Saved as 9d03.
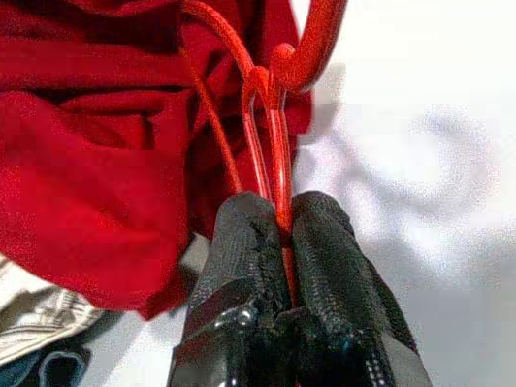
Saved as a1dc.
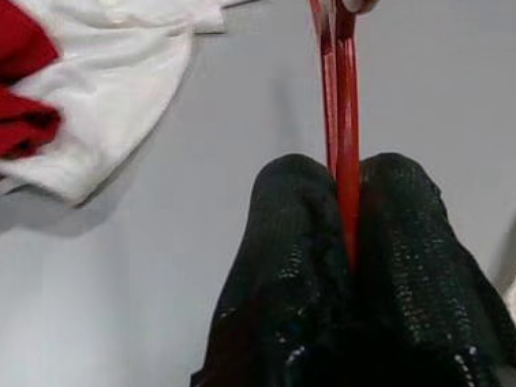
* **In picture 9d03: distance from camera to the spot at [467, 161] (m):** 0.19
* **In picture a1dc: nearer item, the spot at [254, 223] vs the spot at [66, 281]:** spot at [254, 223]
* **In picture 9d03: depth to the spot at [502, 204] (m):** 0.17
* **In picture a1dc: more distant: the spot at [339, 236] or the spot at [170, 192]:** spot at [170, 192]
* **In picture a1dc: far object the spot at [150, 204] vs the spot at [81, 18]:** spot at [81, 18]
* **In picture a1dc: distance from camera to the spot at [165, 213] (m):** 0.30
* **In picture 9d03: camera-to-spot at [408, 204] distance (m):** 0.20
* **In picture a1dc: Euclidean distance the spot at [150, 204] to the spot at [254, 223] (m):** 0.23
